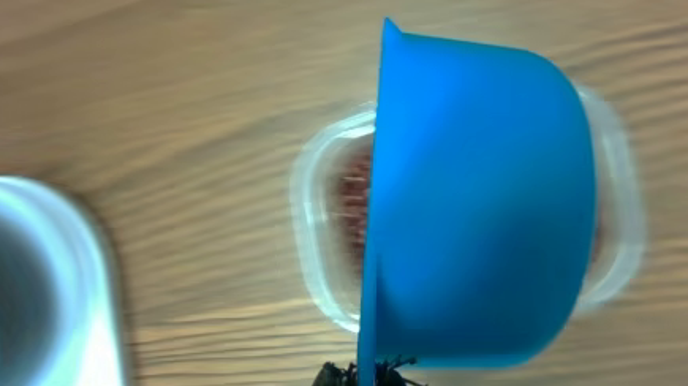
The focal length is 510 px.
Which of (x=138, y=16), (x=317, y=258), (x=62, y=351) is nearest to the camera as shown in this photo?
(x=317, y=258)

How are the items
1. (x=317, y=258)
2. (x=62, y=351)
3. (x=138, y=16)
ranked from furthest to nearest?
(x=138, y=16), (x=62, y=351), (x=317, y=258)

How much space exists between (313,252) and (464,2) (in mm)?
182

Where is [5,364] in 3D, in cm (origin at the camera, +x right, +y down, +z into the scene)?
(-17.1, 8.7, 26.6)

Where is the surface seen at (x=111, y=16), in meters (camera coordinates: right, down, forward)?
(-0.158, -0.120, 0.360)

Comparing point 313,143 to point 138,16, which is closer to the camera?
point 313,143

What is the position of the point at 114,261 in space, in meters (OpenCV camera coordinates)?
(-0.155, 0.047, 0.354)

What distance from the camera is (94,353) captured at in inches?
13.05

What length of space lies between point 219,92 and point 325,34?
79 mm

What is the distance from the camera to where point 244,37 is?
13.45 inches

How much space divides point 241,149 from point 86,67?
0.13 metres

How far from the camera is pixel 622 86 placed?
0.968ft

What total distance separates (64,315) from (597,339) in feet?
1.05

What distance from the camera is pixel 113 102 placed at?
0.36 m

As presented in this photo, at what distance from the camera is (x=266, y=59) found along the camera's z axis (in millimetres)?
338

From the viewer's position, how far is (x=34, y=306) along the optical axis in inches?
11.35

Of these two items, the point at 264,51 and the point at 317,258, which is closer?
the point at 317,258

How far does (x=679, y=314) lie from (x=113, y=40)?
400 mm

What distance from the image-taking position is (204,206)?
34.4 centimetres

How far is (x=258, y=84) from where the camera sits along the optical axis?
339 mm

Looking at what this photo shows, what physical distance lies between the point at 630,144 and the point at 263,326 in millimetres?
252

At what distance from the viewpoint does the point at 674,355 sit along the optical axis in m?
0.28

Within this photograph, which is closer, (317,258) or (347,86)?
(317,258)
